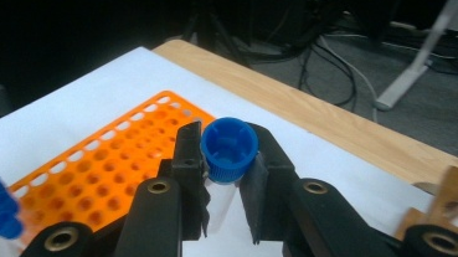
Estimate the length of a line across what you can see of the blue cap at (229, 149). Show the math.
True span ≈ 2.0 cm
Edge pixels: (229, 118), (229, 181)
Span in the image = 181 - 118 = 63 px
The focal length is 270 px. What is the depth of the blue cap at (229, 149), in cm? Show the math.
Depth = focal length * true span / span in the image = 270 * 2.0 / 63 = 8.6 cm
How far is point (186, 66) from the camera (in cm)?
55.4
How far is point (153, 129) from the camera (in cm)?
33.6
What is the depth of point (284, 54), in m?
1.627
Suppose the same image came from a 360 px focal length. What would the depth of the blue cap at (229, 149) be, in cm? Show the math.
Depth = focal length * true span / span in the image = 360 * 2.0 / 63 = 11.4 cm
